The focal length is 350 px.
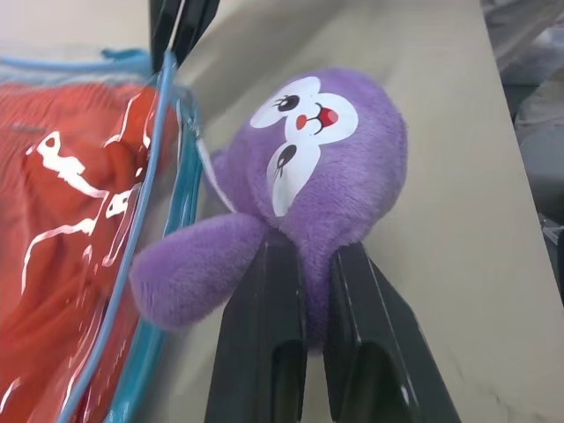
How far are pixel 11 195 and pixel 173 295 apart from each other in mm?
98

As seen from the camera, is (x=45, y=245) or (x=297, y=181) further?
(x=45, y=245)

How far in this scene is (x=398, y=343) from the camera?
0.195ft

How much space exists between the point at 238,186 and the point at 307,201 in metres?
0.040

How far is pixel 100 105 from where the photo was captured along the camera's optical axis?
0.515 ft

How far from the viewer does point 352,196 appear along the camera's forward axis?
0.265 ft

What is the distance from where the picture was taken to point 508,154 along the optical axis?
6.36 inches

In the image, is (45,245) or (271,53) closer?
(45,245)

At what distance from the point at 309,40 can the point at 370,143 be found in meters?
0.146

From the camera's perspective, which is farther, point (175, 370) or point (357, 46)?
point (357, 46)

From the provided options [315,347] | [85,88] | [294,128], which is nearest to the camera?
[315,347]

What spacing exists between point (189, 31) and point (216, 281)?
0.466 ft

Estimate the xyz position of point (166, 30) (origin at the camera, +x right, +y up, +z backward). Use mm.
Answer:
(-57, 91, -171)

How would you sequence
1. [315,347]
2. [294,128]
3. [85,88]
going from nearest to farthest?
[315,347], [294,128], [85,88]

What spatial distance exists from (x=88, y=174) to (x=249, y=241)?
86 mm

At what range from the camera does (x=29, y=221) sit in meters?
0.131

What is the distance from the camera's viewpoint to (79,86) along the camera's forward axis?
0.539ft

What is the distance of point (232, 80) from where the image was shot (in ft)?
0.625

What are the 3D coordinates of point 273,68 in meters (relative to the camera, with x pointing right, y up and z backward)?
(-0.005, 0.083, -0.199)

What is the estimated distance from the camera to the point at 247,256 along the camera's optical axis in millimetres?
90

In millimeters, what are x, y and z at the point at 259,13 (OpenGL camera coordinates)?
(-15, 130, -225)

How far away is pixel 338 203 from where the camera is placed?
79 mm

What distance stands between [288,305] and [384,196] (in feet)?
0.129
